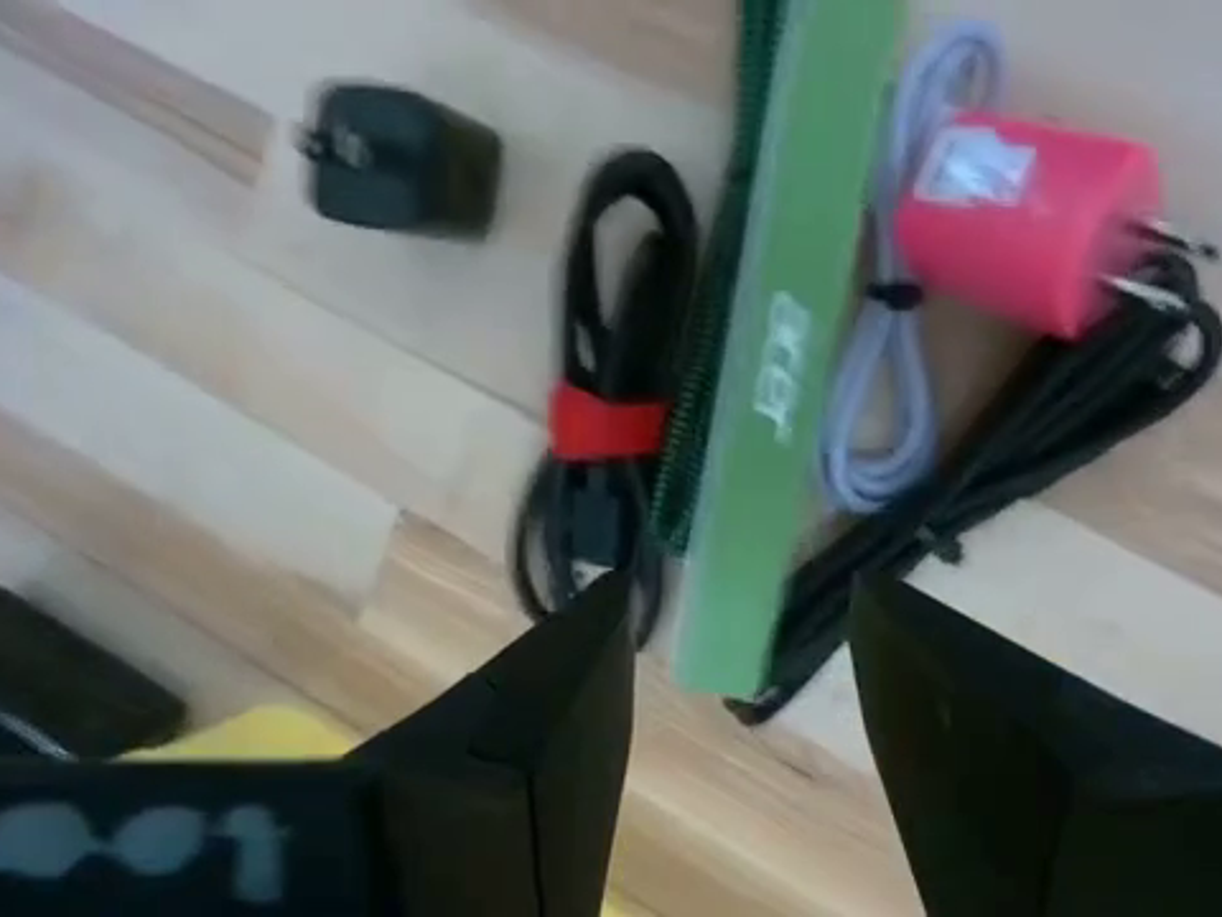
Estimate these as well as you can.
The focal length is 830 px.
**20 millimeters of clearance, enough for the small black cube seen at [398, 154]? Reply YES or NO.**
NO.

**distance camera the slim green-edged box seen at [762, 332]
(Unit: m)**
~0.130 meters.

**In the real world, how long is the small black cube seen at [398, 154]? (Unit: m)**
~0.050 meters.

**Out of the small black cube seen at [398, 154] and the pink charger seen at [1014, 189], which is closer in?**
The pink charger.

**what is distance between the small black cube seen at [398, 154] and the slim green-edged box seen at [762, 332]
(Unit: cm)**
~10.9 centimeters.

